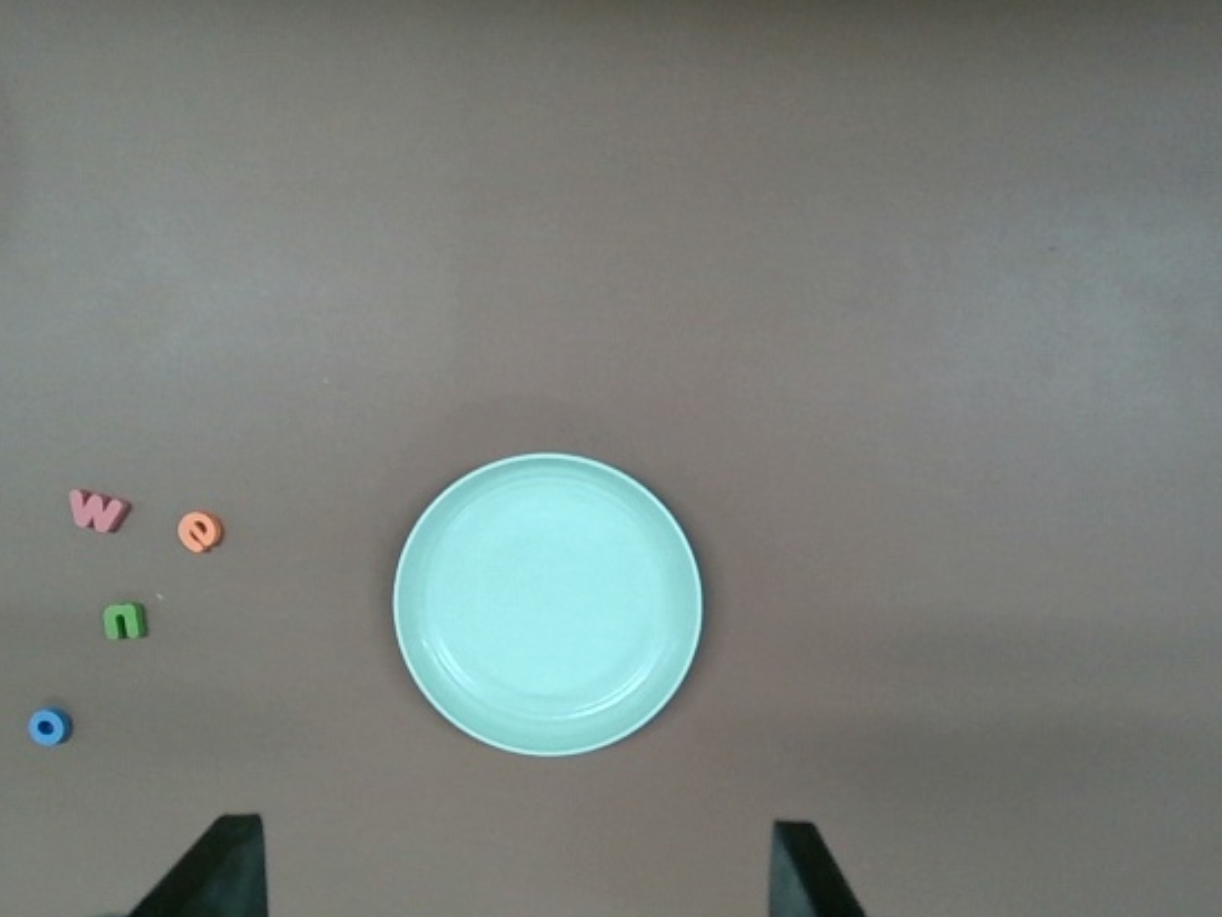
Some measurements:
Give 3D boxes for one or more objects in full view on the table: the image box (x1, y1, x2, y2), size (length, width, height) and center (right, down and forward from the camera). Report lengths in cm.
turquoise plate: [394, 454, 701, 757], [19.3, 19.3, 1.7], [-4.2, 9.7, 56.1] cm

